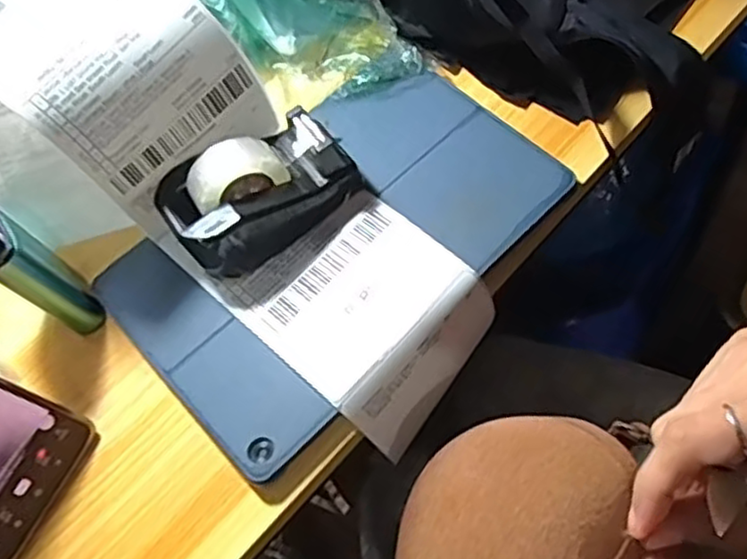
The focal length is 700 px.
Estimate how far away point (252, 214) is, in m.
0.358
